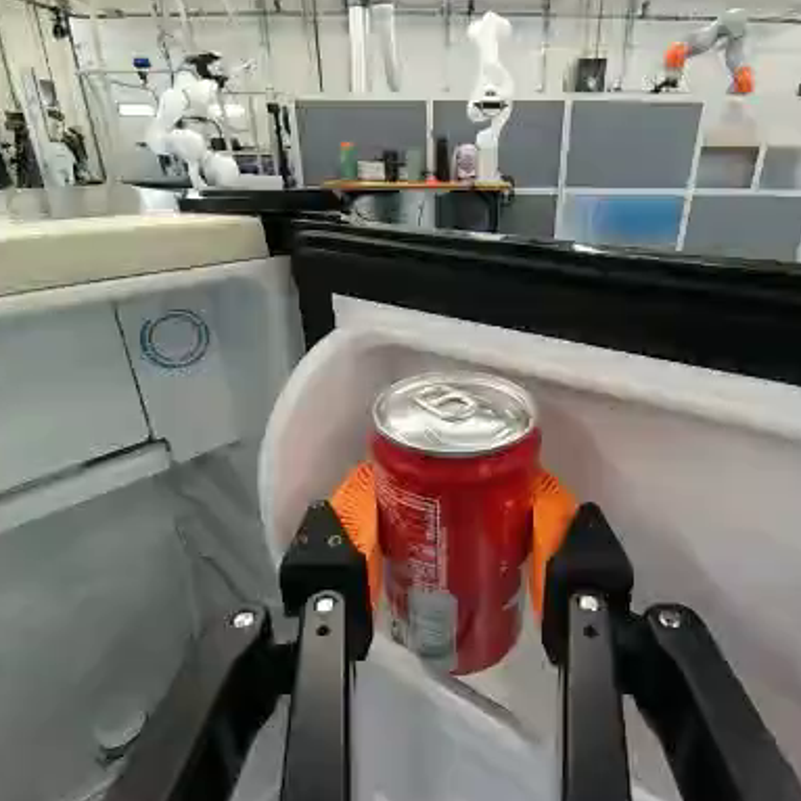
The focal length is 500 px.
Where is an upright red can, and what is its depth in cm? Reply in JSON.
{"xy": [454, 513], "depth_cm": 16.2}
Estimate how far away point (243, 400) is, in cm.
34.8
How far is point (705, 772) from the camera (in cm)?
9.7
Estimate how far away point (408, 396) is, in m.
0.18
